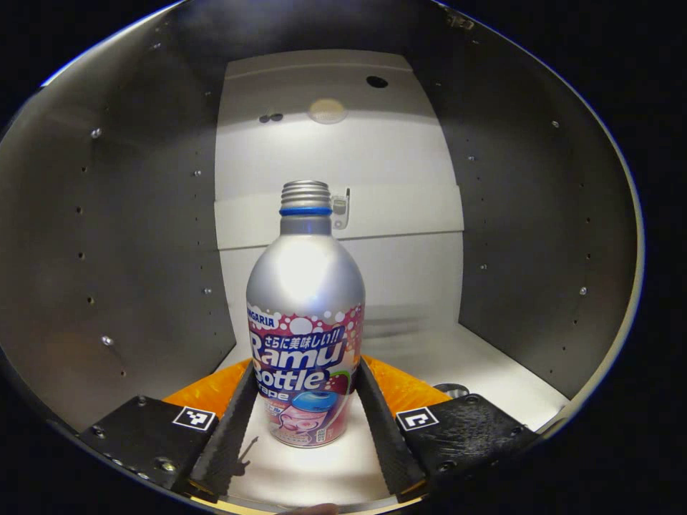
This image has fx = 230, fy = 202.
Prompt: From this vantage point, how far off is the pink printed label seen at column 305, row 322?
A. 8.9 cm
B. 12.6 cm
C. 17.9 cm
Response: A. 8.9 cm

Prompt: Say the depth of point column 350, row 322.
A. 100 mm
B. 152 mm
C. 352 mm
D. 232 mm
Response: A. 100 mm

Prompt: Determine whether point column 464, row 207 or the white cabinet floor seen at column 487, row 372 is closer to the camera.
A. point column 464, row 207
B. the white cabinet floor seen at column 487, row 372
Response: B. the white cabinet floor seen at column 487, row 372

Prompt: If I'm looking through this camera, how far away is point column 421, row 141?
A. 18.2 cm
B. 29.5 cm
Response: B. 29.5 cm

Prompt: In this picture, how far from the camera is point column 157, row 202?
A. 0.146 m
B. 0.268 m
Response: A. 0.146 m

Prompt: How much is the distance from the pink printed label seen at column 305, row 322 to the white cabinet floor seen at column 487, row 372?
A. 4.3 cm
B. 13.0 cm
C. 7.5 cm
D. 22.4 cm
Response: D. 22.4 cm

